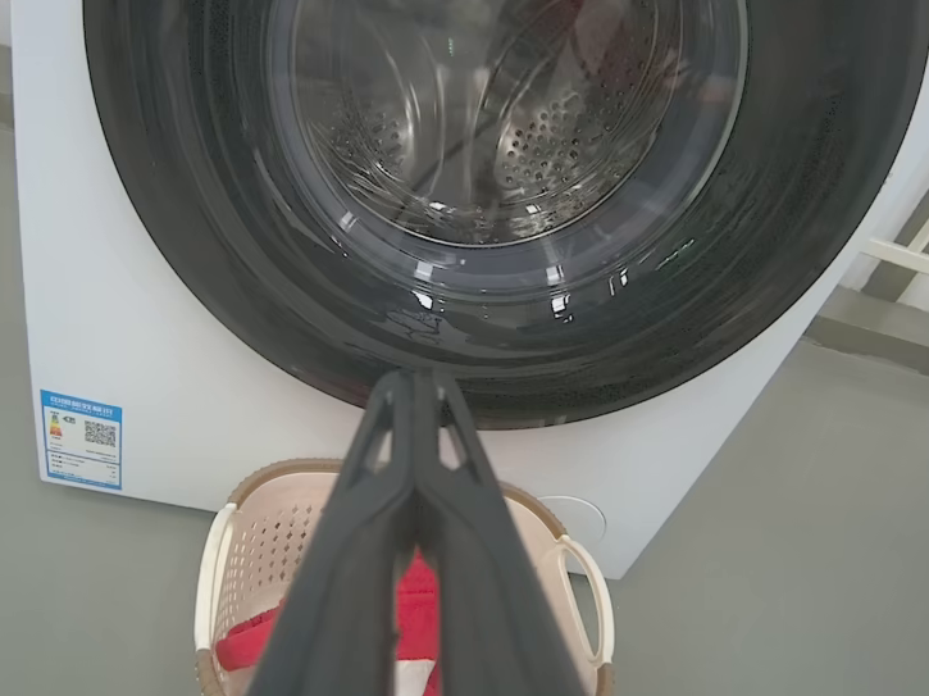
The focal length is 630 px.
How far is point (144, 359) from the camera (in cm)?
45.4
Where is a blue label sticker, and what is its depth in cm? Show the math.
Pixel: (78, 422)
Endpoints: (44, 440), (121, 440)
Apparent size = 121 − 44 = 77 px
Real size ≈ 6.3 cm
Depth = focal length × real size / apparent size = 630 × 6.3 / 77 = 51.5 cm
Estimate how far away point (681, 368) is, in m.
0.417
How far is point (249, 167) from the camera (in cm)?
37.3
